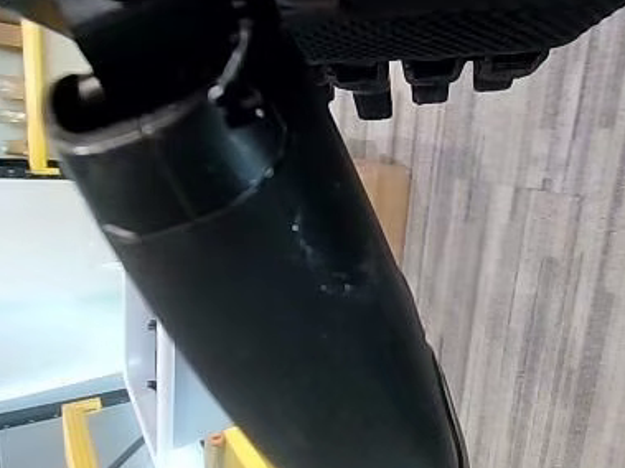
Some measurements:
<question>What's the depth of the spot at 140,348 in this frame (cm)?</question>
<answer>116.9 cm</answer>
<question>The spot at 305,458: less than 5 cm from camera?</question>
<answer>no</answer>
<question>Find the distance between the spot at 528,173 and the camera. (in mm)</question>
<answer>737 mm</answer>
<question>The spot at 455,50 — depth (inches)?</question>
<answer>3.2 in</answer>
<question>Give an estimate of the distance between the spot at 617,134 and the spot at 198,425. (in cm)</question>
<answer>78.6 cm</answer>
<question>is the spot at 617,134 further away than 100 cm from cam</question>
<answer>no</answer>
